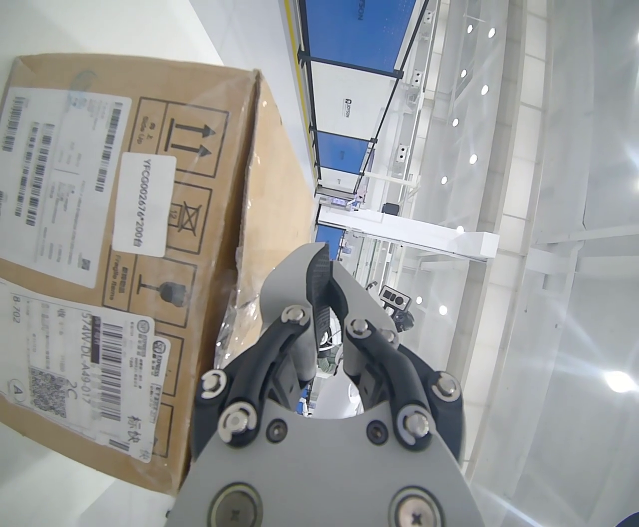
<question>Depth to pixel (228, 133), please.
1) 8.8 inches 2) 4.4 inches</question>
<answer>2</answer>
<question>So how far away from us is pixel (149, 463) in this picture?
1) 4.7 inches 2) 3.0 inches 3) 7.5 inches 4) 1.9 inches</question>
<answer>1</answer>
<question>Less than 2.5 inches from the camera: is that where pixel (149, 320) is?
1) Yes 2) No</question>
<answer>2</answer>
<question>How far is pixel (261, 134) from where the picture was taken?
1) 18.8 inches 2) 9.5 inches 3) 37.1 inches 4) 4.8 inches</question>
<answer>4</answer>
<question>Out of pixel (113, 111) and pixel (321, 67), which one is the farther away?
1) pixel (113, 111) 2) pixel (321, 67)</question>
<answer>2</answer>
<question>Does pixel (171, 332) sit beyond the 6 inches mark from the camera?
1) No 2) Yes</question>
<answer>1</answer>
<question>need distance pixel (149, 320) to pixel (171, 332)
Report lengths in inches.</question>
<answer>0.5 inches.</answer>
